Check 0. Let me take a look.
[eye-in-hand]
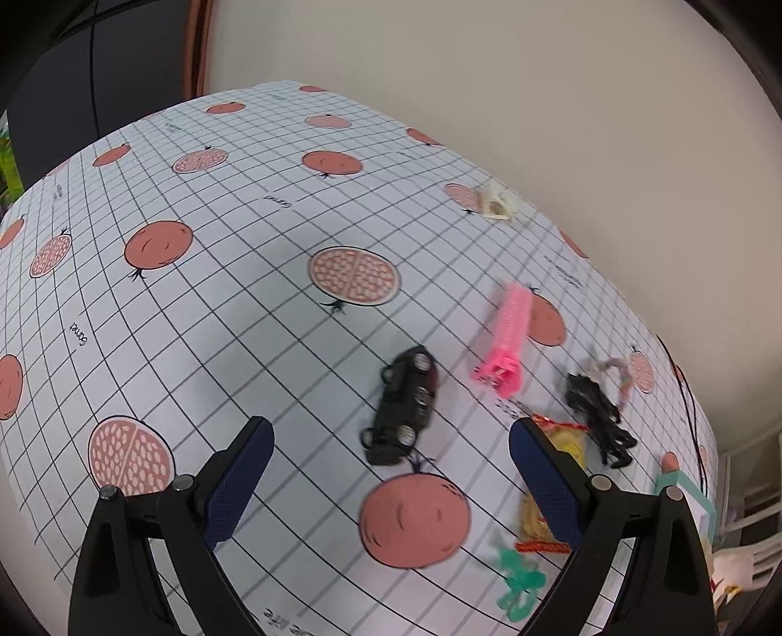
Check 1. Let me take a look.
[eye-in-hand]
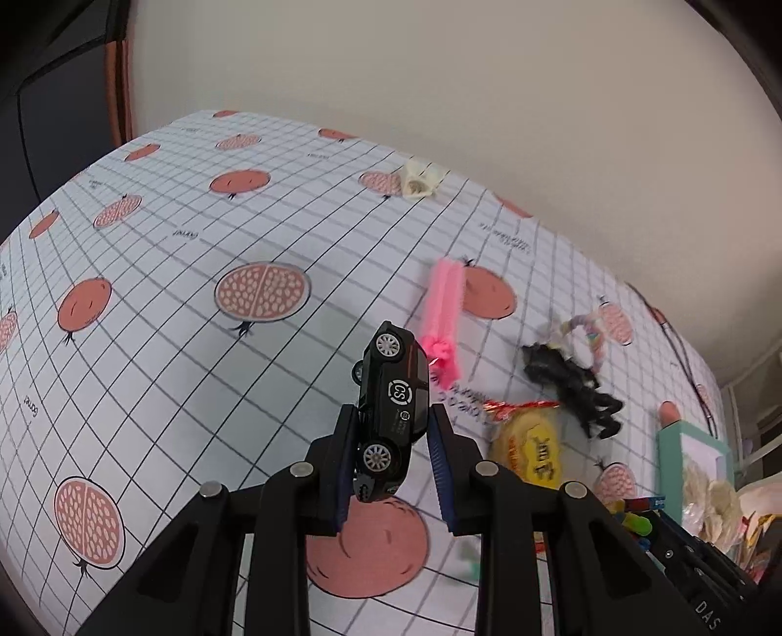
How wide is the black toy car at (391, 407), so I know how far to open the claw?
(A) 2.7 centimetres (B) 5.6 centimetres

A

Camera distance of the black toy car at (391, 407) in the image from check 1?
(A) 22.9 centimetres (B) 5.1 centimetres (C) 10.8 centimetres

C

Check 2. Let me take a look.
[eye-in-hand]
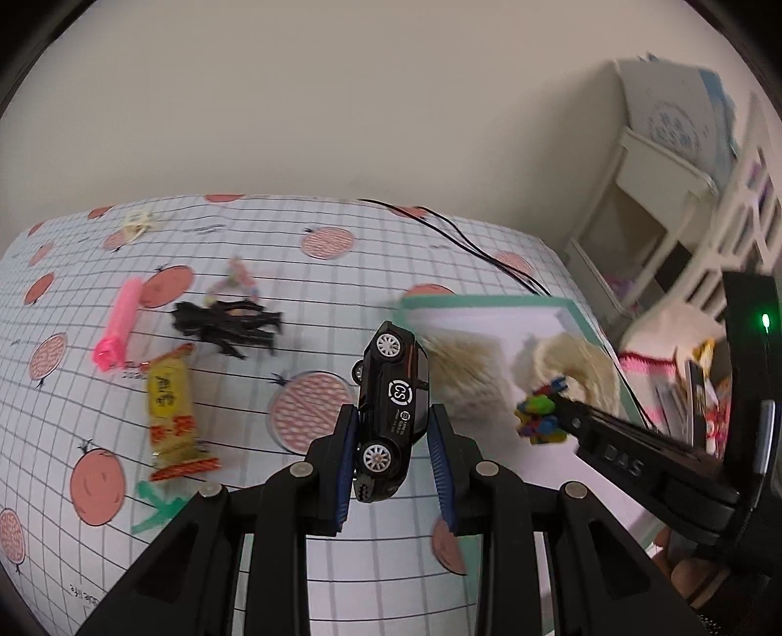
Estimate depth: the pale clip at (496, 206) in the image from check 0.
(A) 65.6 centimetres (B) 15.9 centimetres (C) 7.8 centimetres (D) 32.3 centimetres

D

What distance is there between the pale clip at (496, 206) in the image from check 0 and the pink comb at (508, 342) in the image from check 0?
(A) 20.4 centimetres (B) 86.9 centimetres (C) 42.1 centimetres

A

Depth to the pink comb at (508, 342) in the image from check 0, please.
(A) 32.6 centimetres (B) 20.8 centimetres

B

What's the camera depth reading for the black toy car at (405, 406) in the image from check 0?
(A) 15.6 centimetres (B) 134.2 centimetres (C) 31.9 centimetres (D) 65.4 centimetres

A

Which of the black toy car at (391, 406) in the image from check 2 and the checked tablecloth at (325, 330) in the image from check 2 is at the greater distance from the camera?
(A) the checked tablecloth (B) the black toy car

A

